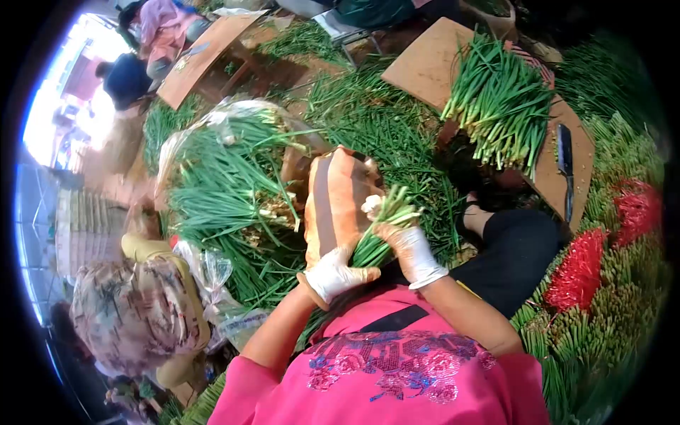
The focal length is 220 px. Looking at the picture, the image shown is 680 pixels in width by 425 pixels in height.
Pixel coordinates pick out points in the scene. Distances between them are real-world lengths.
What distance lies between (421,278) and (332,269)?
0.435 ft

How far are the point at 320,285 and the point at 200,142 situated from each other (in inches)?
23.27

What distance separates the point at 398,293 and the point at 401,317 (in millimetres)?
60

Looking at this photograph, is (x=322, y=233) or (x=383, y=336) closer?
(x=383, y=336)

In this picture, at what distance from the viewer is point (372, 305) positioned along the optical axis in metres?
0.334

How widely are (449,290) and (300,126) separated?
1.602 feet

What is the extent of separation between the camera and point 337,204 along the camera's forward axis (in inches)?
15.64

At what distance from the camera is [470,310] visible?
10.02 inches

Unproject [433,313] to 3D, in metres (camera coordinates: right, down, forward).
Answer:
(0.137, 0.160, 0.302)

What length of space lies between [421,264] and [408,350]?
0.122 meters

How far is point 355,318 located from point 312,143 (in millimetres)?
421

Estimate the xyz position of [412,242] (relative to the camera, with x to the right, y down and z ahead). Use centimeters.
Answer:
(9.1, 4.1, 29.6)

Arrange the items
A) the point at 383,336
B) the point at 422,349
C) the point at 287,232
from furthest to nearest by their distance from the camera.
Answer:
the point at 287,232 > the point at 383,336 > the point at 422,349

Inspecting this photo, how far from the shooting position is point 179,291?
55.7 cm

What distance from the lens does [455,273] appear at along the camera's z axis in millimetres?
407

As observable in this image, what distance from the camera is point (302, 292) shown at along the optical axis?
11.86 inches

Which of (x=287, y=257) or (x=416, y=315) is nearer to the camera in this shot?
(x=416, y=315)

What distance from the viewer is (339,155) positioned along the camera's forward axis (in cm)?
42.8

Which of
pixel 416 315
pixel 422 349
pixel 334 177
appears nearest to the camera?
pixel 422 349

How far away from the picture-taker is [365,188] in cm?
41.4

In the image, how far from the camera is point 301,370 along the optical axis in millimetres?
200

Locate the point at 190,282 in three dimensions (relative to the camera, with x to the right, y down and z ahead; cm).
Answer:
(-59.2, 25.9, 62.9)

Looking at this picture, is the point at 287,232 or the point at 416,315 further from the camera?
the point at 287,232
